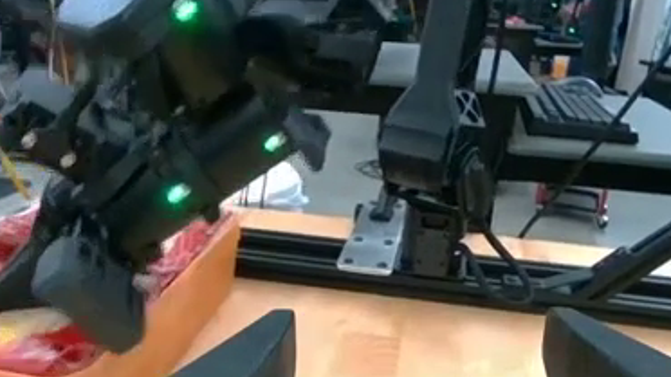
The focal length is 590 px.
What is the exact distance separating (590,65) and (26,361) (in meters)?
2.806

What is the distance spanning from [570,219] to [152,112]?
3051 mm

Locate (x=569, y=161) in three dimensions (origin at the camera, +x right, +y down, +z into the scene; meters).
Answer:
(0.328, -0.037, 0.808)

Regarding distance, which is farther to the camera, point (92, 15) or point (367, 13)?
point (367, 13)

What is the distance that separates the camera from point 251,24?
303 millimetres

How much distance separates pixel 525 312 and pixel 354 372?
0.178m

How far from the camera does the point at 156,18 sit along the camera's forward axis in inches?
10.24

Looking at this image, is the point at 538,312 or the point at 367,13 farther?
the point at 538,312

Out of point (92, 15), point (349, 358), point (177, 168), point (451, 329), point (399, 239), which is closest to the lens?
point (92, 15)

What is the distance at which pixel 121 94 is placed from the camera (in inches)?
11.31

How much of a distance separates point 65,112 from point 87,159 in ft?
0.079

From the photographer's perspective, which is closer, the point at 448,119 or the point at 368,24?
the point at 368,24

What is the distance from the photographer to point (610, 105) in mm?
1008

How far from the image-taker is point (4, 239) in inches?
17.29

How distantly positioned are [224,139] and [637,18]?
536.5 cm

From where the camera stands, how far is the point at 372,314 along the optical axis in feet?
1.588

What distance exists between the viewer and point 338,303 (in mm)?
499

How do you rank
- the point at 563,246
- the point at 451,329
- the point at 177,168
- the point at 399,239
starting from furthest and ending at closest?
1. the point at 563,246
2. the point at 399,239
3. the point at 451,329
4. the point at 177,168

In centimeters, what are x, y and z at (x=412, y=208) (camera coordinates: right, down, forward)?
(6.9, 1.9, 52.4)

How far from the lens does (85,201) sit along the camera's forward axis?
1.010ft

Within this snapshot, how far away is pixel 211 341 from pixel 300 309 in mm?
83

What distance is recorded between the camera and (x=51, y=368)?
0.293 metres

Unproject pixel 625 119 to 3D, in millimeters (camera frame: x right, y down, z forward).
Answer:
(482, -114, 957)
